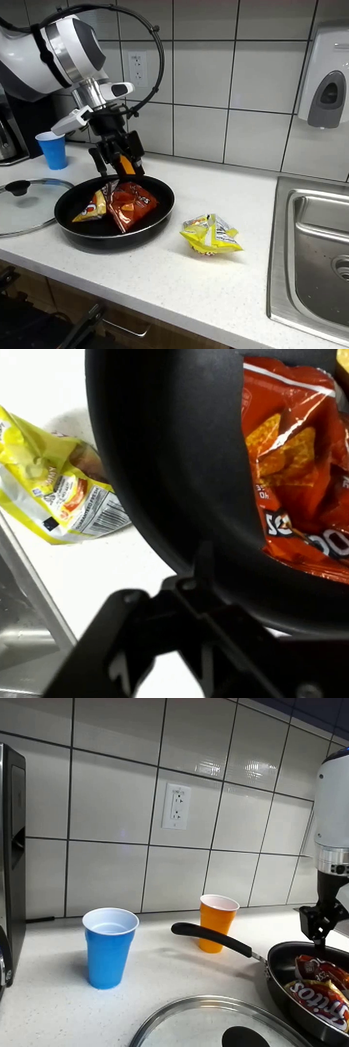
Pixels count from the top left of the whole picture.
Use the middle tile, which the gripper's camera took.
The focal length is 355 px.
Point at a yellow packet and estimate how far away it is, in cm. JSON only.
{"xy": [38, 480], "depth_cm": 26.0}
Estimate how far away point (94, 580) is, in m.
0.382
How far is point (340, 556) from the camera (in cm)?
20.1
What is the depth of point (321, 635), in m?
0.229
